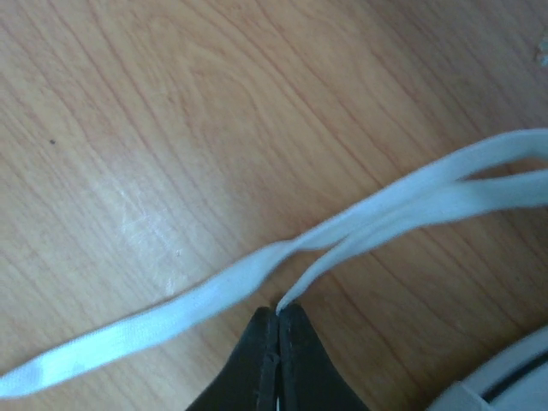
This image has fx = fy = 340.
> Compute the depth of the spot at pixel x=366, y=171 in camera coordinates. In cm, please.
That's 9.3 cm.
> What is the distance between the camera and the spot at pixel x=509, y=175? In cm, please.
Its depth is about 9.1 cm.
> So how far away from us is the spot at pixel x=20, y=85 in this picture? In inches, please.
About 3.8 in from the camera.
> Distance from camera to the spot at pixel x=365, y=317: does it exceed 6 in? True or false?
False
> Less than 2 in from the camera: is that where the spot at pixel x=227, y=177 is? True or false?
False
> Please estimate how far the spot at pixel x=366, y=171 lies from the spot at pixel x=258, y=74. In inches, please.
Straight line: 1.6 in.
